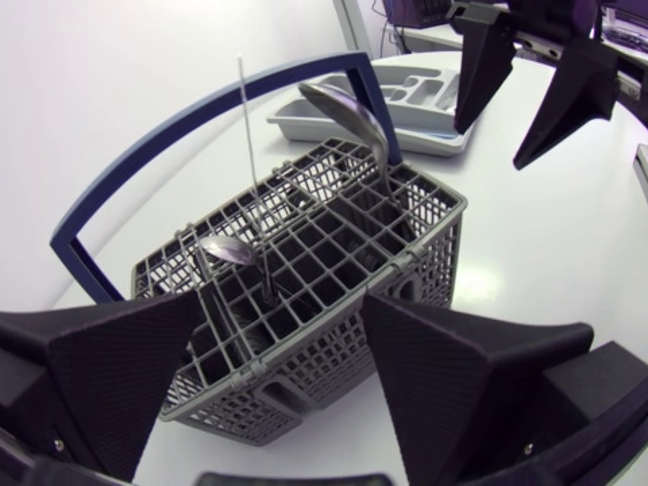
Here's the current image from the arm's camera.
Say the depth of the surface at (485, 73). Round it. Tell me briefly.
Roughly 16 cm from the viewpoint.
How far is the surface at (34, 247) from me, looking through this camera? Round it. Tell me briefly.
39 cm.
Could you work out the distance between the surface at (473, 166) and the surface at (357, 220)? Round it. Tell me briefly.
Around 26 cm, point to point.
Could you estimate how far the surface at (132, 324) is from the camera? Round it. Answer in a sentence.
It's 6 cm away.
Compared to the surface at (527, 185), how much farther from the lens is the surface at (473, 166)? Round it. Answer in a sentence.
It's 5 cm farther away.
